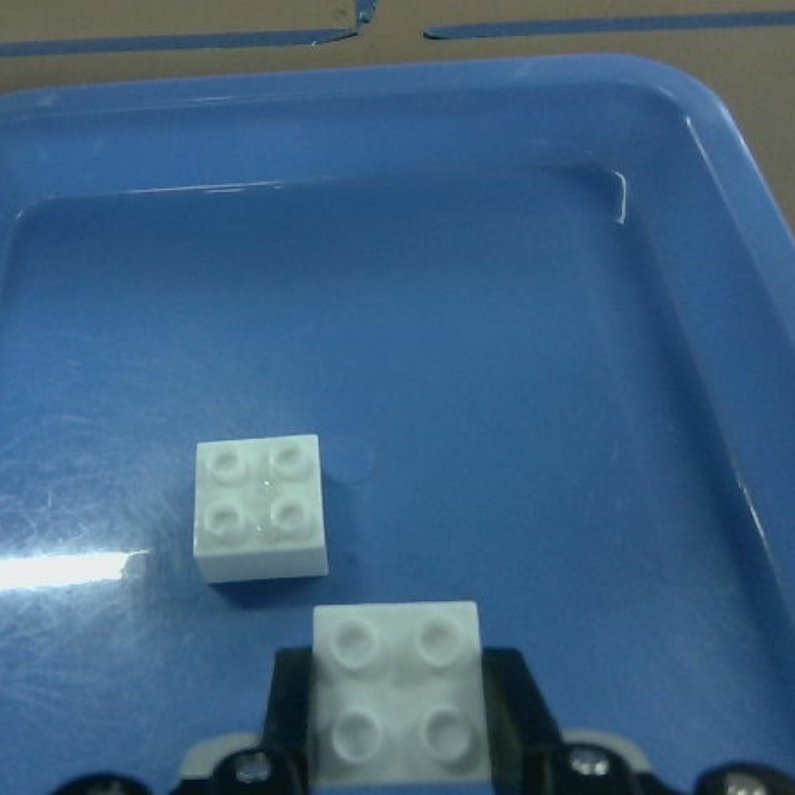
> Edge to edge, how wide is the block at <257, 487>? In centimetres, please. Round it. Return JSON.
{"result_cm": 3}
